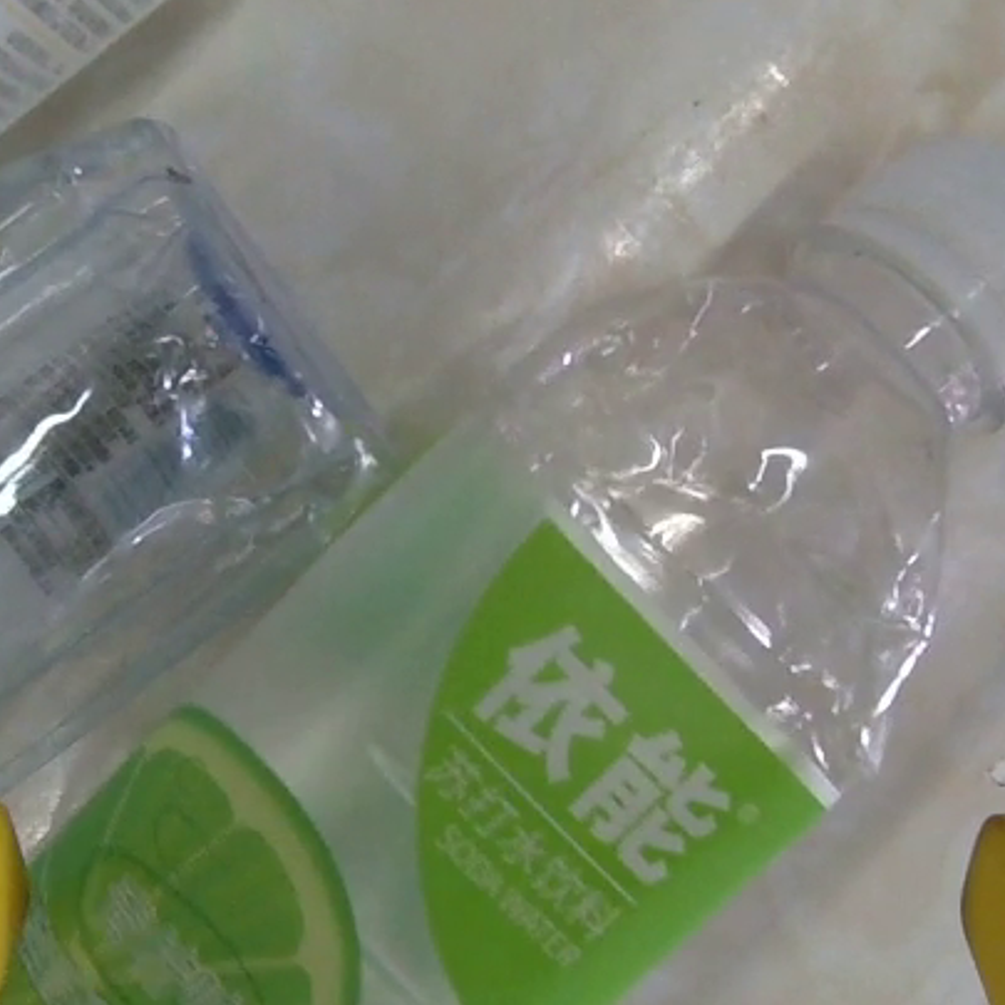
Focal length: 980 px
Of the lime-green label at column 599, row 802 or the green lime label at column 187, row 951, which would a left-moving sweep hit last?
the green lime label
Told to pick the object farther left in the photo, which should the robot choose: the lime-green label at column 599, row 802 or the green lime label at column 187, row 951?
the green lime label
